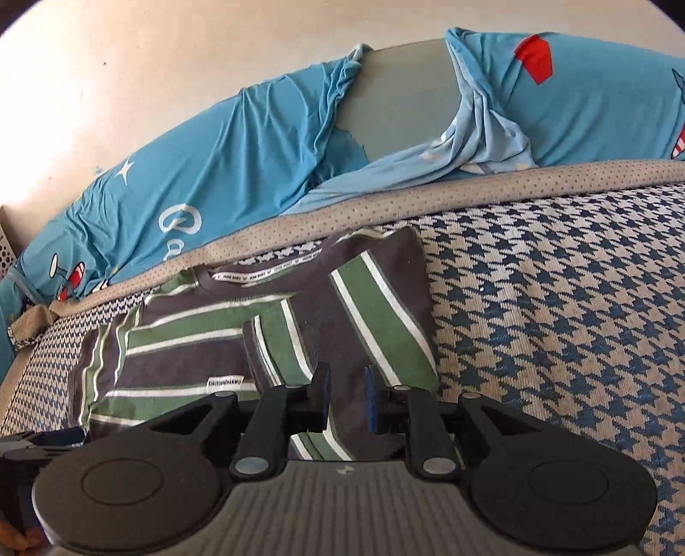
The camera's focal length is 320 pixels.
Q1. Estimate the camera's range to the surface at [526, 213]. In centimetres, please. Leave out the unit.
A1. 25.5

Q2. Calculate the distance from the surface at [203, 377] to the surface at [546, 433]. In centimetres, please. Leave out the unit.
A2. 25.1

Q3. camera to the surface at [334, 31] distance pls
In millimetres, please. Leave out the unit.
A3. 284

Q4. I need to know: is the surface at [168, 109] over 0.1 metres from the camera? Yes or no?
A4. yes

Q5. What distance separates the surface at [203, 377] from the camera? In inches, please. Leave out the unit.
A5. 9.6

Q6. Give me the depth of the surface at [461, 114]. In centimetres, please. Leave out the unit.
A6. 26.1

